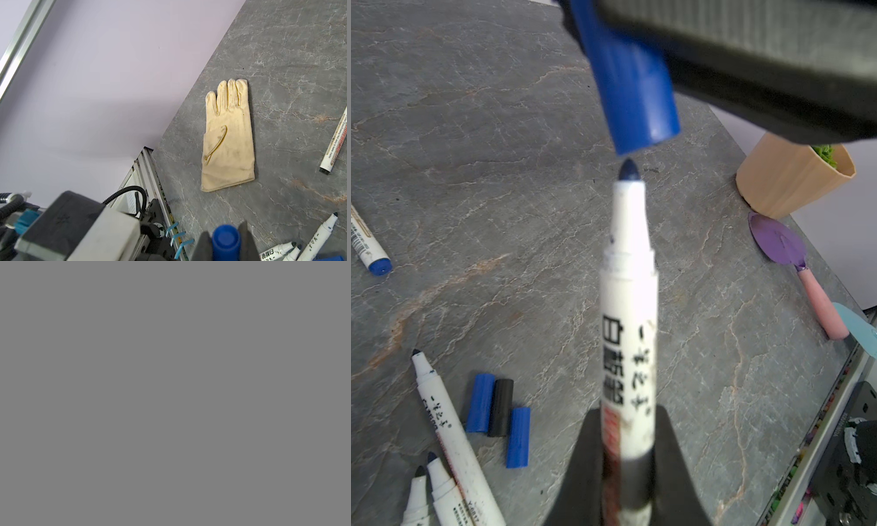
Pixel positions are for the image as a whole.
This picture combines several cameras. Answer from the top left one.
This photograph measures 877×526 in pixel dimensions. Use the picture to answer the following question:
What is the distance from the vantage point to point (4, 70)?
562 millimetres

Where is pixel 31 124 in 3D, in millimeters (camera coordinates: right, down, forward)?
(-350, -16, 649)

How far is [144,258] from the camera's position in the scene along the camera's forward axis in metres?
0.177

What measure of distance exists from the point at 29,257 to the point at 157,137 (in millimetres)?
634

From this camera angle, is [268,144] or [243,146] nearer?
[268,144]

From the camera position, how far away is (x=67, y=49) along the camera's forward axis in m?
0.589

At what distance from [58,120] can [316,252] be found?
65.9 centimetres

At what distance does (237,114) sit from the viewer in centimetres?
42.7

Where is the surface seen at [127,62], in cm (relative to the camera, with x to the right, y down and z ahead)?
(-11.8, -17.8, 62.7)

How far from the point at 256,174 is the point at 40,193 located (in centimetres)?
66.3

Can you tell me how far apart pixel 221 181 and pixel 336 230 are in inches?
8.25

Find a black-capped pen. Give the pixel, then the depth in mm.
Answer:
(344,126), 240 mm

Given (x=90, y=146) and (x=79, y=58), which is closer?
(x=79, y=58)

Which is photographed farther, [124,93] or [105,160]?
[105,160]

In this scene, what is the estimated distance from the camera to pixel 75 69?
2.003 feet

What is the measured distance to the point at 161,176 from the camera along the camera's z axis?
2.010 feet

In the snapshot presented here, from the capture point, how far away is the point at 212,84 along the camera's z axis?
1.855 feet

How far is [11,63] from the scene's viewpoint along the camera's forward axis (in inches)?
21.99
